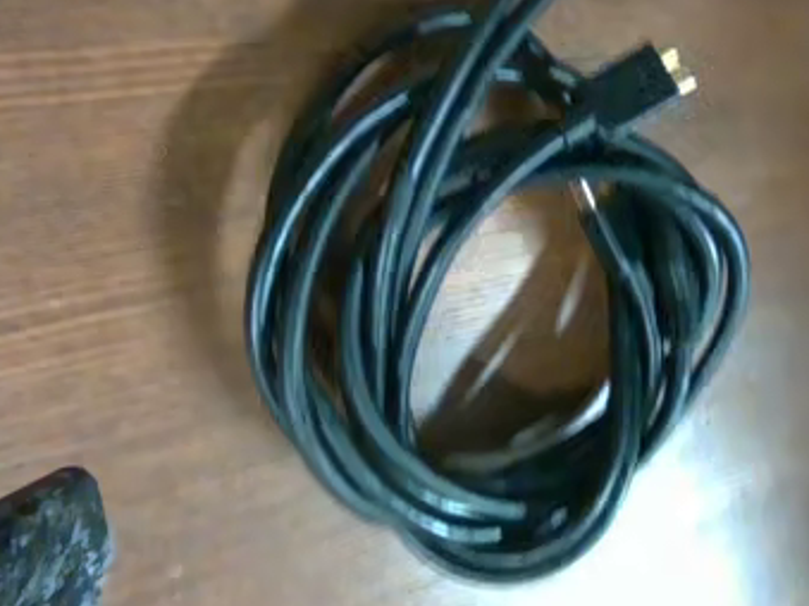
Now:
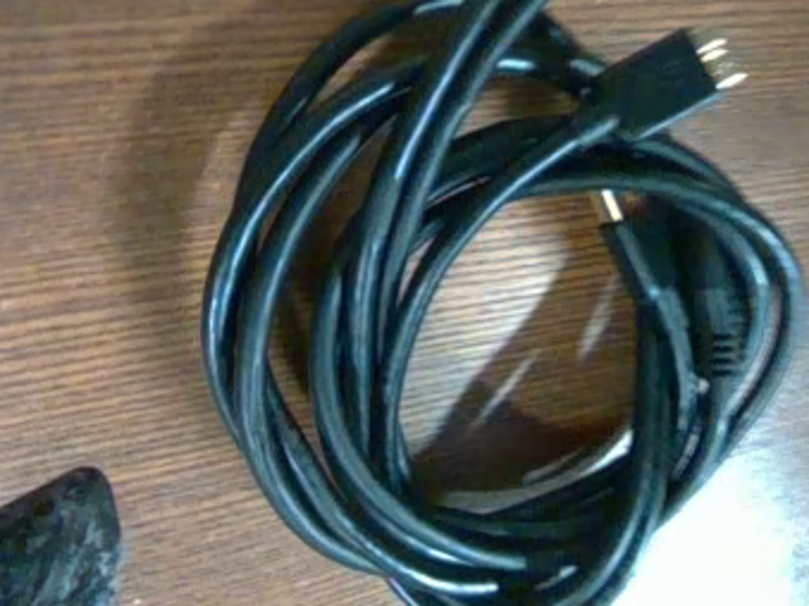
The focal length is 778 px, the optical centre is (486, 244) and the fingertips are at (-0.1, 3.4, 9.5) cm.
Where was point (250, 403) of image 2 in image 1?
[292, 380]
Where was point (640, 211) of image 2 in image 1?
[608, 199]
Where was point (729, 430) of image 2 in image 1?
[690, 385]
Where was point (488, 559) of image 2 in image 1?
[493, 506]
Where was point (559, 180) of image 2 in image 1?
[547, 173]
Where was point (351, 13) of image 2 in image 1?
[360, 30]
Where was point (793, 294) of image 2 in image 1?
[740, 265]
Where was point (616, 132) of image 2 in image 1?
[596, 132]
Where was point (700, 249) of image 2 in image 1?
[663, 229]
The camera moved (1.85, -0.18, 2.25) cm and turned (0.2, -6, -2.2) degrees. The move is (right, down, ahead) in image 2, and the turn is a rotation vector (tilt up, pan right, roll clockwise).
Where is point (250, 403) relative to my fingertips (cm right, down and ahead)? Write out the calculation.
In image 1: (292, 380)
Lens distortion: small
Without the rotation = (292, 380) rotated by (-0.2, 6, 2.2) degrees = (372, 374)
Shift in x = 372 - 250 = 122 px
Pixels from centre = 372 - 486 = -114 px
Depth = (focal length * move right - pixels from centre * move ahead) / shift = (778 * 1.85 - (-114) * 2.25) / 122 = (1439.3 - (-256.5)) / 122 = 1695.8 / 122 = 13.9 cm
Right of the camera = (x - centre x) * depth / focal length = (250 - 486) * 13.9 / 778 = -4.2 cm
Down from the camera = (y - centre y) * depth / focal length = (403 - 244) * 13.9 / 778 = 2.8 cm
From the fingertips = (right, down, depth) - fingertips = (-4.2, 2.8, 13.9) - (-0.1, 3.4, 9.5) = (-4.1, -0.6, 4.4) cm
Between the fingers? no
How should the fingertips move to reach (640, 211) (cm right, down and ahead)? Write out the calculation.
In image 1: (608, 199)
Lens distortion: small
Without the rotation = (608, 199) rotated by (-0.2, 6, 2.2) degrees = (695, 207)
Shift in x = 695 - 640 = 55 px
Pixels from centre = 695 - 486 = 209 px
Depth = (focal length * move right - pixels from centre * move ahead) / shift = (778 * 1.85 - 209 * 2.25) / 55 = (1439.3 - 470.25) / 55 = 969.05 / 55 = 17.6 cm
Right of the camera = (x - centre x) * depth / focal length = (640 - 486) * 17.6 / 778 = 3.5 cm
Down from the camera = (y - centre y) * depth / focal length = (211 - 244) * 17.6 / 778 = -0.7 cm
From the fingertips = (right, down, depth) - fingertips = (3.5, -0.7, 17.6) - (-0.1, 3.4, 9.5) = (3.6, -4.1, 8.1) cm
Between the fingers? no
